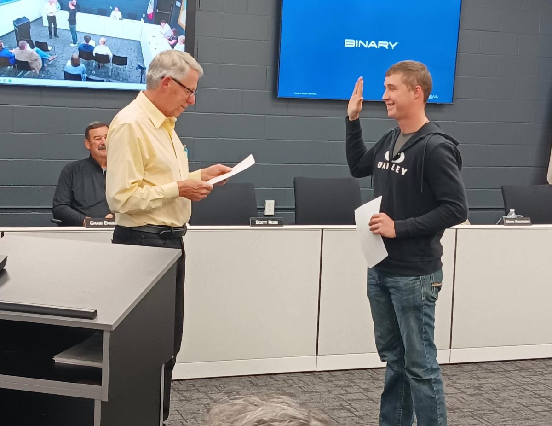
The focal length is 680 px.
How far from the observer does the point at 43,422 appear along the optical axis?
166 cm

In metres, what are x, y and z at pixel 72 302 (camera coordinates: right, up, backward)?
(-0.38, -0.17, -1.28)

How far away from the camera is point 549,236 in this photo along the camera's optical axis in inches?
146

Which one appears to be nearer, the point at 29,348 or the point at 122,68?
the point at 29,348

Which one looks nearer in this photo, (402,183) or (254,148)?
(402,183)

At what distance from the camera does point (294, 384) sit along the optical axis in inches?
131

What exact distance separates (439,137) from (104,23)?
9.65ft

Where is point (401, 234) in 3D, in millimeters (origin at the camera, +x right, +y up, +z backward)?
(416, -70, -2271)

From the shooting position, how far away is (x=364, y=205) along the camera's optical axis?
95.6 inches

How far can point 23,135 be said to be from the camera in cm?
450

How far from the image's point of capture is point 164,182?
2.50 meters

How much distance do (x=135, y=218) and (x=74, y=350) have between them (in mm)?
1101

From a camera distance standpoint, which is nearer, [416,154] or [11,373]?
[11,373]

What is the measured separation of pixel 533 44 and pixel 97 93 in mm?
3405

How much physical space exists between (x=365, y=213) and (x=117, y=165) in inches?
34.9

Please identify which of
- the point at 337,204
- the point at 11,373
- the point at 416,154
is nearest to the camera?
the point at 11,373

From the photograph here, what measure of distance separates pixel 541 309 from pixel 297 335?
139cm

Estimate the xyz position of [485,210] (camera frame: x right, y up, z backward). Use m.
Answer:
(1.70, 0.02, -5.55)

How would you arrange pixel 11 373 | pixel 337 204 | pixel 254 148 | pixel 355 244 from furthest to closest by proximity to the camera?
pixel 254 148, pixel 337 204, pixel 355 244, pixel 11 373

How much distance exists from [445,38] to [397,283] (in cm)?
338

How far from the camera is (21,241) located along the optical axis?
5.48ft

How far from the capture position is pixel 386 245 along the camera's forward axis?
2342 millimetres

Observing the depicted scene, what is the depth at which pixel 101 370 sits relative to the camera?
1376 millimetres
